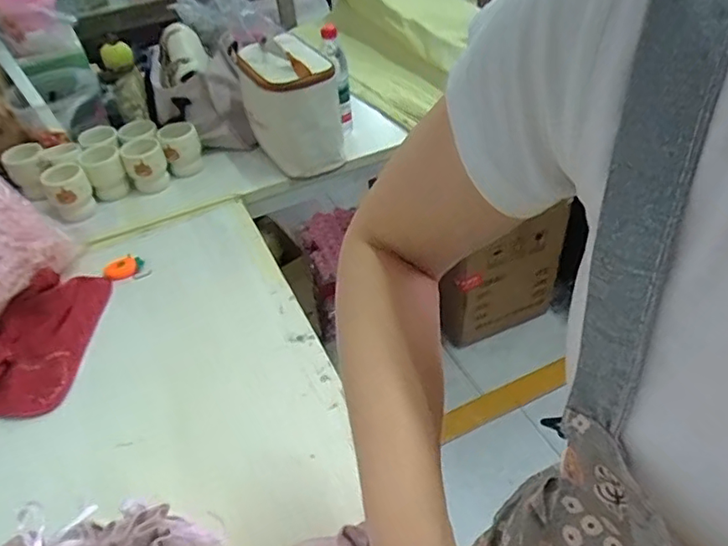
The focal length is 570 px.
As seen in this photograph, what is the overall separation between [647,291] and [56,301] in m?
0.868

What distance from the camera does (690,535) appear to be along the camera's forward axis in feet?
0.681

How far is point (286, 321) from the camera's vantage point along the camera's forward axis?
848mm

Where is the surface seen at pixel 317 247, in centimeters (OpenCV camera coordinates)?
(-13.6, -7.4, 164.8)

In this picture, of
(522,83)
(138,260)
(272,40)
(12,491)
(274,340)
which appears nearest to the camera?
(522,83)

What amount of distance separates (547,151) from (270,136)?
0.891 m

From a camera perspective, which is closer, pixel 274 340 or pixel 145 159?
pixel 274 340

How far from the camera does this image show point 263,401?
2.417 ft

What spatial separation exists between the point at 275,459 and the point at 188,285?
35.1cm

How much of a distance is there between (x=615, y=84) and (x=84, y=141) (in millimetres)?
1128

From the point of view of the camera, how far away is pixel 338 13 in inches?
58.45

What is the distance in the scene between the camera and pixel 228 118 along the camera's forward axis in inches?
45.29

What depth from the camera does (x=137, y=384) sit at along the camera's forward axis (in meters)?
0.748

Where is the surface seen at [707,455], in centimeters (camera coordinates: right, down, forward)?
(12.2, 6.5, 20.1)

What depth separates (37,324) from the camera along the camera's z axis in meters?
0.828

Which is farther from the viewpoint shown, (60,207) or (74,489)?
(60,207)

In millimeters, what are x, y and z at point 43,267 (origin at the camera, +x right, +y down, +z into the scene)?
(-489, -8, 866)

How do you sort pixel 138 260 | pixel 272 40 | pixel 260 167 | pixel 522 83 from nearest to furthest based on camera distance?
pixel 522 83 < pixel 138 260 < pixel 272 40 < pixel 260 167

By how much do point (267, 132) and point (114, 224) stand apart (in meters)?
0.333

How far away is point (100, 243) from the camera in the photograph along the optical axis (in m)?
1.010

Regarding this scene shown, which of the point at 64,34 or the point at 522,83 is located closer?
the point at 522,83

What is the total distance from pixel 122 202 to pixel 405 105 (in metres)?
0.620

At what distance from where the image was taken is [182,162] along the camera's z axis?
1.121 m
